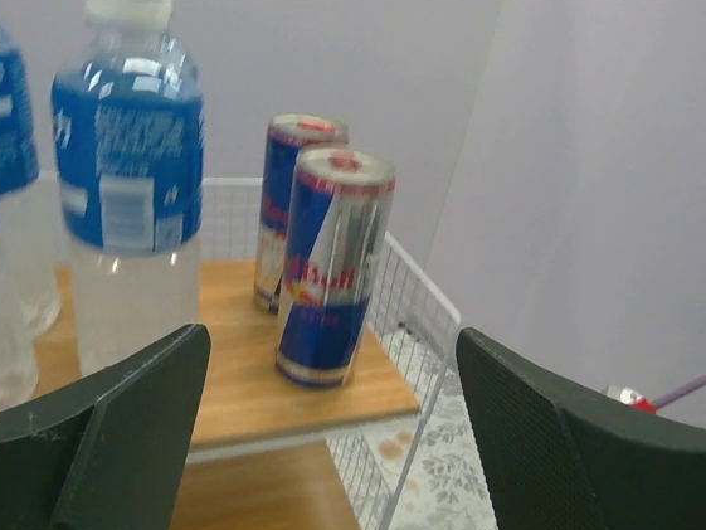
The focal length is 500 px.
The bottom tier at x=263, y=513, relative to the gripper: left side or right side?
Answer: Left
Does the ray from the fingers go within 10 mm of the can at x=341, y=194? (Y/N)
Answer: N
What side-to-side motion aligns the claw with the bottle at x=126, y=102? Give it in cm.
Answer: 8.1 cm left
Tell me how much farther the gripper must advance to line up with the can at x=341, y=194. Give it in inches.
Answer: Approx. 3.9 in
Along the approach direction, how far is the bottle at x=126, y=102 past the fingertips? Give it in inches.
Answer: Approx. 3.7 in
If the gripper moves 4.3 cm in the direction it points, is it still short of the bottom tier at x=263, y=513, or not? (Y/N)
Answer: N
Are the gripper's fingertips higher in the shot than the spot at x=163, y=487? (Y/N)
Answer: Y
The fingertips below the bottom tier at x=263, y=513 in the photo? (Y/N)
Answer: N
